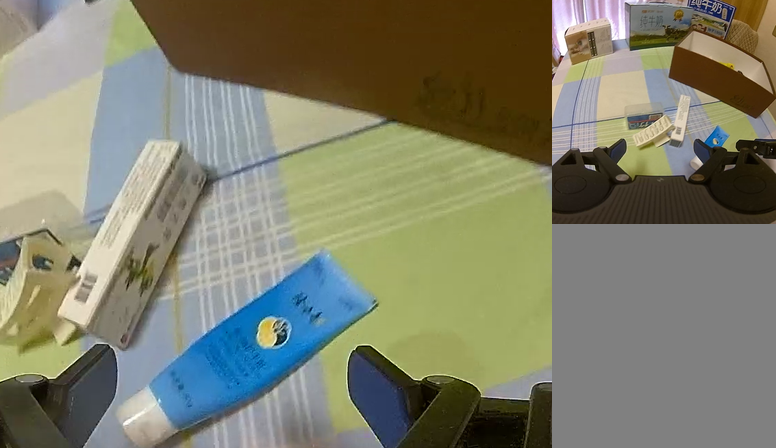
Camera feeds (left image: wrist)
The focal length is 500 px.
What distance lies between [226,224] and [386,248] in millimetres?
100

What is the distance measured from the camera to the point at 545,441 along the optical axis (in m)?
0.068

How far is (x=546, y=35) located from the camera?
0.629 feet

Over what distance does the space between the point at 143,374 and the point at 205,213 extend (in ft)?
0.356

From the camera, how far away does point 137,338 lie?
292 millimetres

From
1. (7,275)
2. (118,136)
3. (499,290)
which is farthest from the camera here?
(118,136)

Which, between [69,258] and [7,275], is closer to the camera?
[69,258]

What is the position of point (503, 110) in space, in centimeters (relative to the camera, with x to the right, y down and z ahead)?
(12.2, -6.1, 25.1)

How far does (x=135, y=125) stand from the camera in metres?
0.391

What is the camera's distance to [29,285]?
26.5cm

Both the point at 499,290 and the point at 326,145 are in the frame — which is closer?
the point at 499,290

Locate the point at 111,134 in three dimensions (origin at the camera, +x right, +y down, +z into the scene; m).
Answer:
(-0.131, -0.073, 0.394)

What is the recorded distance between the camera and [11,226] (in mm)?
300

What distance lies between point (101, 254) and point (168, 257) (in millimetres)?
45

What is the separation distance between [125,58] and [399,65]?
281mm

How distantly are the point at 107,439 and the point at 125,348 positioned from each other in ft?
0.184

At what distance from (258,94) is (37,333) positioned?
9.05 inches

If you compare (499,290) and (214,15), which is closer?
(499,290)

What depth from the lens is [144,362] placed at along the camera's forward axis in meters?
0.281

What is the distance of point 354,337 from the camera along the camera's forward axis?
255 mm

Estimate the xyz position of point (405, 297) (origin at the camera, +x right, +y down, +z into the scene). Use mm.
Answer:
(67, 37, 258)

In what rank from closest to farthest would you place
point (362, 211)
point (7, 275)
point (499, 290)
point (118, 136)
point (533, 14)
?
point (533, 14)
point (499, 290)
point (362, 211)
point (7, 275)
point (118, 136)

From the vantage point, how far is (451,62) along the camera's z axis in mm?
242
